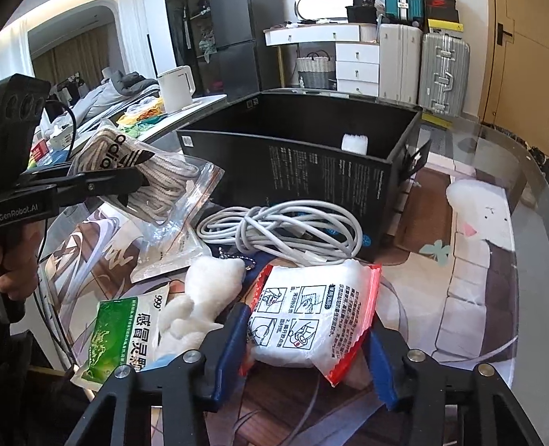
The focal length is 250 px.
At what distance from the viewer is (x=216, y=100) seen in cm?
107.8

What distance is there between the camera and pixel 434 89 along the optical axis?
1.291m

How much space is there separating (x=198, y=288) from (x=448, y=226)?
193 mm

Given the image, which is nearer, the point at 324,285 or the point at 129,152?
the point at 324,285

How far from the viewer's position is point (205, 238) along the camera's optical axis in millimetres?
180

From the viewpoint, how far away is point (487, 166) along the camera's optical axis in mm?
248

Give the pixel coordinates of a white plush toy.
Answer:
(202, 295)

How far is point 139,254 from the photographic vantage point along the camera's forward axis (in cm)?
18.8

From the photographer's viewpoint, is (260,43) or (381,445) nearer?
(381,445)

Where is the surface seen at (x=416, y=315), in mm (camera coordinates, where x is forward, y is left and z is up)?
(120, -82, -53)

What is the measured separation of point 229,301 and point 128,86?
216.7 centimetres

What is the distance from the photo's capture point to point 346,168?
12.4 centimetres

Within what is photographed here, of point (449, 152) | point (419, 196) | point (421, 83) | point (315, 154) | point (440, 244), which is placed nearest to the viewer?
point (315, 154)

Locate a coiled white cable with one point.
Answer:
(284, 226)

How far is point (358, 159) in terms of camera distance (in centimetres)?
11.6

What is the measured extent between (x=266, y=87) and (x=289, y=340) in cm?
249.7

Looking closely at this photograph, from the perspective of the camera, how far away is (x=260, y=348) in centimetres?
9.7

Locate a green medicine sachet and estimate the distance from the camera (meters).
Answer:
[117, 339], 0.122 meters

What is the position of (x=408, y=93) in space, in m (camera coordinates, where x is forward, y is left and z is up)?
(1.456, -0.939, 0.993)

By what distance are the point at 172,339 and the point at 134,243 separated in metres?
0.141
